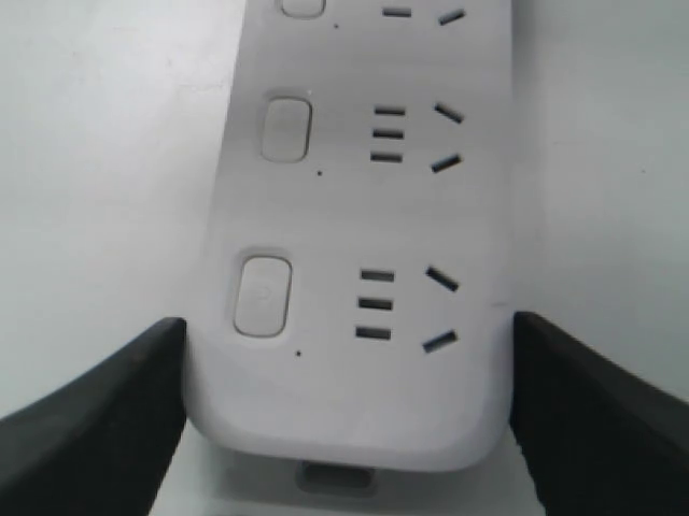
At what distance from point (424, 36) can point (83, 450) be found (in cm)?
10.9

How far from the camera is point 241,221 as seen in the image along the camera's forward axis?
11.4cm

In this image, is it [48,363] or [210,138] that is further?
[210,138]

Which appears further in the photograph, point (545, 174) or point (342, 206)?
point (545, 174)

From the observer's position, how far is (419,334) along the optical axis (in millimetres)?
105

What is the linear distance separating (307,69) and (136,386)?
7.8 cm

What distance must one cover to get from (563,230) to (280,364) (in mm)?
90

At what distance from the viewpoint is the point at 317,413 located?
0.332 ft

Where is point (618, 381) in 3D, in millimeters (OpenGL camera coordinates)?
(44, -24, -86)

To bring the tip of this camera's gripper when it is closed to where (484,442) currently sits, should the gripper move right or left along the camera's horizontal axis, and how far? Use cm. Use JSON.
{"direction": "right", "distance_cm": 2.5}

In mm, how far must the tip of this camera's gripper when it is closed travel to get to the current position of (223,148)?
59

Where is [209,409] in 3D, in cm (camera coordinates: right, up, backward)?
(-2.6, -3.4, -10.3)

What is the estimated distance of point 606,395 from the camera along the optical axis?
83 mm

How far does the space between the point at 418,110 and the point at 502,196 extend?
0.089 ft

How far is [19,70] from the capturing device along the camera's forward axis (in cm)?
16.5

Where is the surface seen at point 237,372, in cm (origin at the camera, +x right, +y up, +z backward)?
(-2.1, -2.7, -10.4)

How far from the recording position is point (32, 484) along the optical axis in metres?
0.064

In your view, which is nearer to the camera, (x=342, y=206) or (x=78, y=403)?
(x=78, y=403)

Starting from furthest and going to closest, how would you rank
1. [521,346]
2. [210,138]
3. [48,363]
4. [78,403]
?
[210,138] → [48,363] → [521,346] → [78,403]

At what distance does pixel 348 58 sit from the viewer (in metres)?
0.125

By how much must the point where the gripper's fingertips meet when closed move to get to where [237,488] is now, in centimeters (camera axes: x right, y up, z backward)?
(-2.6, -2.8, -0.6)

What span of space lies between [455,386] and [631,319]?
0.218 ft

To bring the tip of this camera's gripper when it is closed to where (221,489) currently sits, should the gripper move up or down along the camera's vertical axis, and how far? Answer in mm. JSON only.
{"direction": "down", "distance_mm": 28}

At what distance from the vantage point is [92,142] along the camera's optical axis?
0.157m

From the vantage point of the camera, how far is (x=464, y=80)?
123 millimetres

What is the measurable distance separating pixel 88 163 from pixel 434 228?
0.105 meters

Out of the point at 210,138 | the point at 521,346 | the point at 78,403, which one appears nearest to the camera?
the point at 78,403
